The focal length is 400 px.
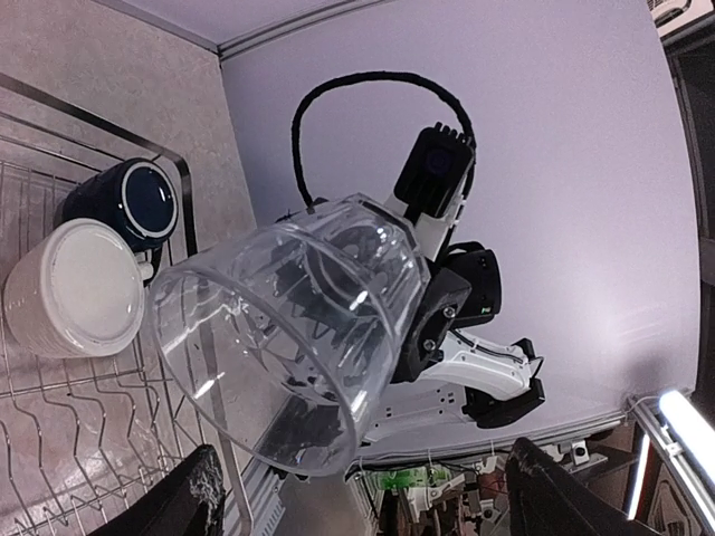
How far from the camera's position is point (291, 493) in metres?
0.627

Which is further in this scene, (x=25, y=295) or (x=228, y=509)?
(x=228, y=509)

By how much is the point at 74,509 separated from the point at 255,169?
70.7 cm

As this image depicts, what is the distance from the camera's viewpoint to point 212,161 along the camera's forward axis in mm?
627

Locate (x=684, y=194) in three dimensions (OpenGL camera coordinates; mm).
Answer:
(693, 158, -630)

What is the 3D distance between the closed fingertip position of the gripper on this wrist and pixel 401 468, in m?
0.937

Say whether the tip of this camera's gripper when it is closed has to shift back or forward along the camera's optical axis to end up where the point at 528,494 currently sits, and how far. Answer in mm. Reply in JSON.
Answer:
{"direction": "back", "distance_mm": 17}

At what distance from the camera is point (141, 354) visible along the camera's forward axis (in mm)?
396

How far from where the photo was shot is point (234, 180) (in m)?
0.695

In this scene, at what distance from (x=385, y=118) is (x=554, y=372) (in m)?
0.640

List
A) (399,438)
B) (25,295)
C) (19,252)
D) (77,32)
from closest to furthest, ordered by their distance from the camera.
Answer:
(25,295)
(19,252)
(77,32)
(399,438)

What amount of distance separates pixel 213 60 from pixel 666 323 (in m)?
1.112

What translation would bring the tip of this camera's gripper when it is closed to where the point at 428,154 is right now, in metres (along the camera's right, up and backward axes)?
(0.040, 0.119, -0.132)

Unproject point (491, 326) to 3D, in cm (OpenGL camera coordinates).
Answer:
(27.2, -11.9, -77.7)

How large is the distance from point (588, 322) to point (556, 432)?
28.4 centimetres

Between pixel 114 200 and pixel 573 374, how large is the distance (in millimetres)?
878

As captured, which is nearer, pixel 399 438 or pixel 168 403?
pixel 168 403

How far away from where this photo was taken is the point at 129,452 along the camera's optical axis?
0.337 metres

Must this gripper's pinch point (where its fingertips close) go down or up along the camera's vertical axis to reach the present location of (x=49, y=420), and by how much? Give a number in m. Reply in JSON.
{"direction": "down", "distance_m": 0.084}

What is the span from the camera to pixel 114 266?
10.25 inches

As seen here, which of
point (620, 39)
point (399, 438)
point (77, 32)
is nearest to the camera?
point (77, 32)

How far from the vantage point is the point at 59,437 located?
0.261 metres

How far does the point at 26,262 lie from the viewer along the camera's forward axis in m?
0.201

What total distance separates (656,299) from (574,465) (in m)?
0.437

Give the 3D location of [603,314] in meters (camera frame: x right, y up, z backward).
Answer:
(0.519, -0.096, -0.723)

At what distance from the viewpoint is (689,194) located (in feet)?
2.054
